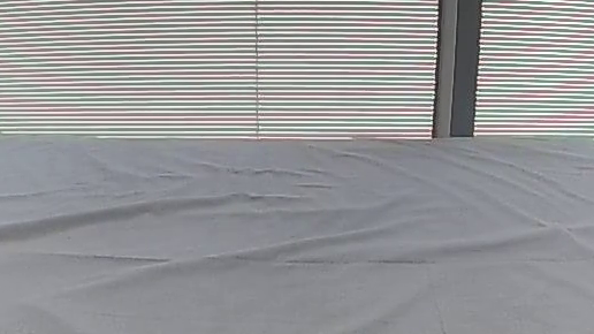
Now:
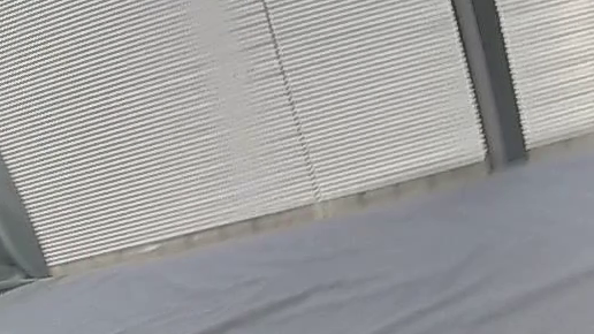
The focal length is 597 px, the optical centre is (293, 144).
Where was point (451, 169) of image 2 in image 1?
[394, 139]
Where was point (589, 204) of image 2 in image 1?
[517, 191]
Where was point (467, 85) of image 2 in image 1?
[431, 66]
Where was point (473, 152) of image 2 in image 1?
[419, 131]
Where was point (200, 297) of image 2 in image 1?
[121, 183]
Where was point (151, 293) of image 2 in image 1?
[73, 169]
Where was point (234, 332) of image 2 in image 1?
[146, 219]
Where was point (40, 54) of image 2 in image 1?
out of view
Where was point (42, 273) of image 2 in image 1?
out of view
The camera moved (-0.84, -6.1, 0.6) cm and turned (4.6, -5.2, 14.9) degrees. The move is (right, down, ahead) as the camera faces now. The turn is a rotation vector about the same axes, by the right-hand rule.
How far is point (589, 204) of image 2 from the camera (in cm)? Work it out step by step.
In image 1: (517, 191)
Lens distortion: too large to triangulate
Depth ≈ 103.8 cm
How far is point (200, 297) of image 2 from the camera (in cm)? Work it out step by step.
In image 1: (121, 183)
Lens distortion: small
Corrected for the turn = (121, 183) rotated by (-4.6, 5.2, -14.9) degrees = (198, 265)
Shift in y = 265 - 297 = -32 px
Pixels from centre = 265 - 144 = 121 px
Depth = (focal length × move down - pixels from centre × move ahead) / shift = (597 × (-6.1) - 121 × 0.6) / (-32) = (-3641.7 - 72.6) / (-32) = -3714.3 / (-32) = 116.1 cm
